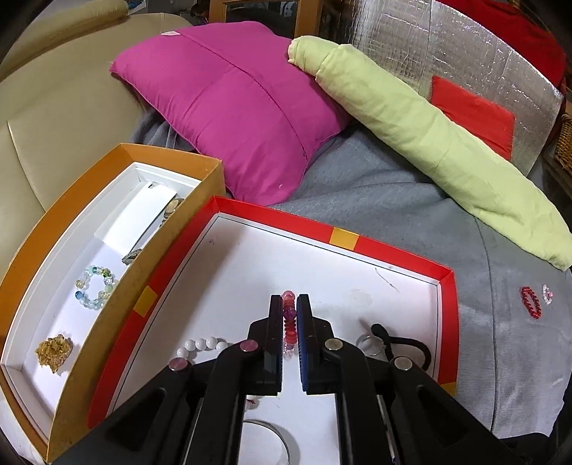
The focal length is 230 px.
point (295, 415) depth value	12.2 cm
line length point (271, 323) to point (377, 181)	29.3 cm
point (373, 274) camera distance	20.5 cm
point (365, 80) depth (from camera)	25.2 cm
point (377, 181) vs point (271, 323) nearer	point (271, 323)
Euclidean point (365, 80)–point (373, 274)	26.1 cm
